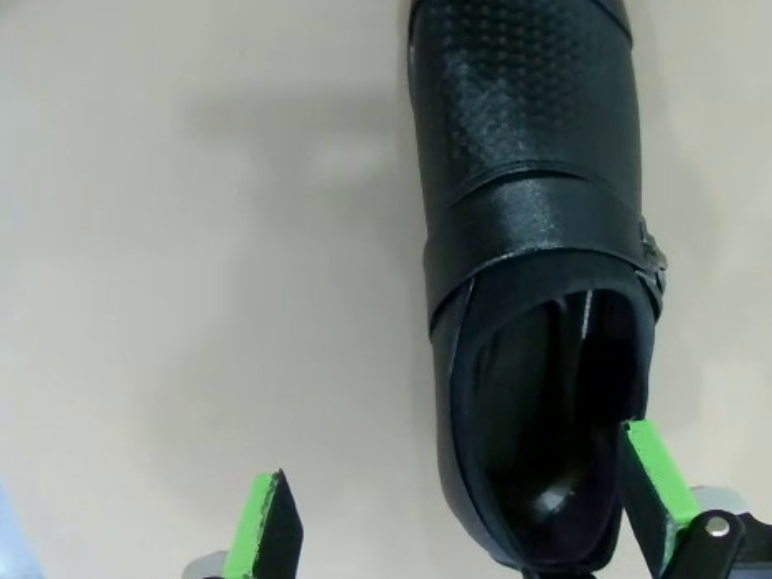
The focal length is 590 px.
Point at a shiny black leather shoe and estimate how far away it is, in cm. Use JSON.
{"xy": [543, 259], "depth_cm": 15.8}
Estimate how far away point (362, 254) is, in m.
0.243
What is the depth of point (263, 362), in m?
0.252
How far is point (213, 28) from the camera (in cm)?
21.0
